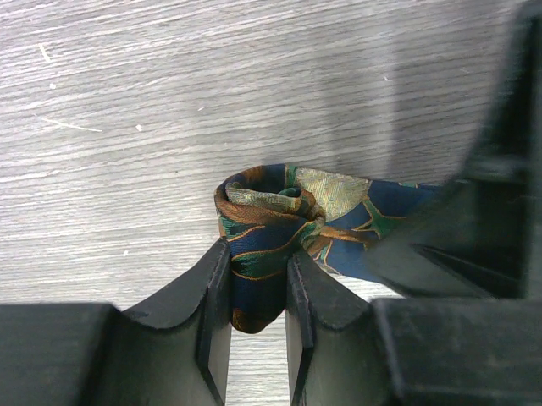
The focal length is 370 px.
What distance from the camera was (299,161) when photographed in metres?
0.187

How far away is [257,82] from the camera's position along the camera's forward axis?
0.600 ft

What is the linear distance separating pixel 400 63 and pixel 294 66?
1.96 inches

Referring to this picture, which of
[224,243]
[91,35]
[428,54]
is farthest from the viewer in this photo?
[91,35]

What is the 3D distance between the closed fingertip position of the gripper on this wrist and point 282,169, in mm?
42

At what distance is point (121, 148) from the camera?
0.200 metres

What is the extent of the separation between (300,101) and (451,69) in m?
0.071

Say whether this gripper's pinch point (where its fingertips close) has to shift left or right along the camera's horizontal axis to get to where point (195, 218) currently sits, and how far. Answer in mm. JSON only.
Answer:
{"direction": "left", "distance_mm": 36}

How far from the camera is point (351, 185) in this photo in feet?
0.586

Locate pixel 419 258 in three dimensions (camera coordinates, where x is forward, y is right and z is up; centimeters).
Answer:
(13.7, 5.5, -2.1)

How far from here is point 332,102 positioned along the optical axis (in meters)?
0.179

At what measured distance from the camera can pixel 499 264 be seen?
0.368 feet

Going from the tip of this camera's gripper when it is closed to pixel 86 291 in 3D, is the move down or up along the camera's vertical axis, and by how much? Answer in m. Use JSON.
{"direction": "down", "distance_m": 0.036}

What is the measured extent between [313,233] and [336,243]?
0.050 metres

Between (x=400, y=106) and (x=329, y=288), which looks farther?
(x=400, y=106)

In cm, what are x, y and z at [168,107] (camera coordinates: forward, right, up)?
(19.2, -5.4, 5.0)

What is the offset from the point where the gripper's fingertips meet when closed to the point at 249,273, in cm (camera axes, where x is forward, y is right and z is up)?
(-3.3, -0.1, -0.4)

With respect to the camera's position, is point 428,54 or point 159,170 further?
point 159,170

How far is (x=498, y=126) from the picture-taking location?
8.9 centimetres

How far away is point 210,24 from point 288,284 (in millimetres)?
137

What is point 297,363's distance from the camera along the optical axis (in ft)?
0.299

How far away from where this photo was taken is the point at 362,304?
81mm

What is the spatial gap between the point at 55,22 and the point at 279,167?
145mm

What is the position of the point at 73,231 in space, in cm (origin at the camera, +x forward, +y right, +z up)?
(21.4, -11.8, -1.7)

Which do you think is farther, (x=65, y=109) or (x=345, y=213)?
(x=65, y=109)

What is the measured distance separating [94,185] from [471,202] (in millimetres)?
188

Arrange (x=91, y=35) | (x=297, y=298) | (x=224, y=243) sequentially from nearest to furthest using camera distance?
(x=297, y=298), (x=224, y=243), (x=91, y=35)
